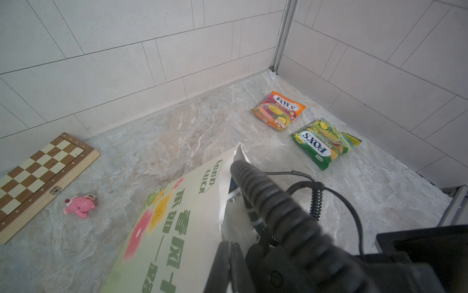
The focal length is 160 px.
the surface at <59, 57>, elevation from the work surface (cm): 19.8
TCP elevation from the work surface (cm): 28.5
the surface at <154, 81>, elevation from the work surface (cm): 8.4
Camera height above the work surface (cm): 39.1
